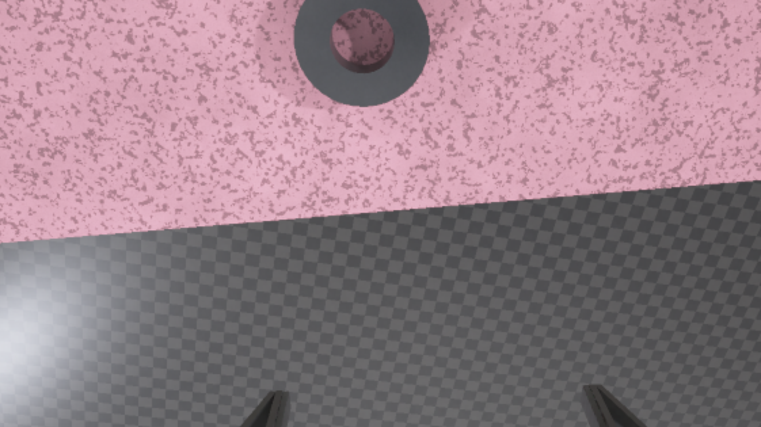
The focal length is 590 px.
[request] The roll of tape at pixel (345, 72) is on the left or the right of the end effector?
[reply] Left for the roll of tape at pixel (345, 72).
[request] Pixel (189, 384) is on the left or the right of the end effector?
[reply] Left for pixel (189, 384).
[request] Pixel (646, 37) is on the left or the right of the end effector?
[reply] Right for pixel (646, 37).
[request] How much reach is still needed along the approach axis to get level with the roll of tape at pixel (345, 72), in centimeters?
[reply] 18.4 centimeters more.
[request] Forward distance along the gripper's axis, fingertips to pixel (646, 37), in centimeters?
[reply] That'd be 20.7 centimeters.
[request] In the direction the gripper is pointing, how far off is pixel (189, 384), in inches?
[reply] Pixel (189, 384): 8.0 inches.
